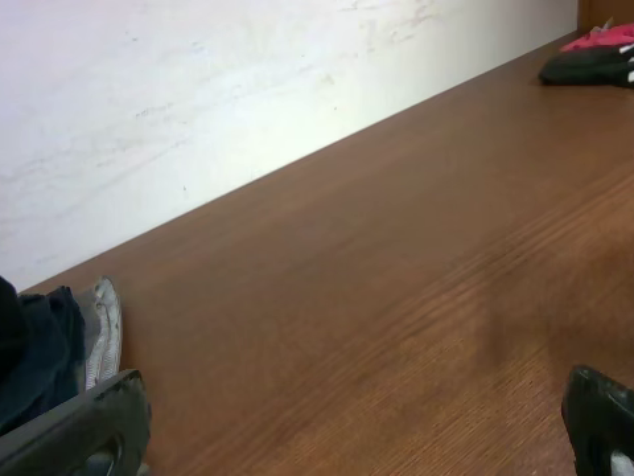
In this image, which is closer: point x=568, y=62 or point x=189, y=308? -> point x=189, y=308
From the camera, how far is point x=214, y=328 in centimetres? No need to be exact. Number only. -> 40
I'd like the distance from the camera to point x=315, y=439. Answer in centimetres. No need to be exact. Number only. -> 28
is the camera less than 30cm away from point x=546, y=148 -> No
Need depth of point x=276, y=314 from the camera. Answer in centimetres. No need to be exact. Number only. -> 39
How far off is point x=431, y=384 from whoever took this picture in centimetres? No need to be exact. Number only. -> 29
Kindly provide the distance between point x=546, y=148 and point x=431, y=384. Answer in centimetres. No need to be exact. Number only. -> 36
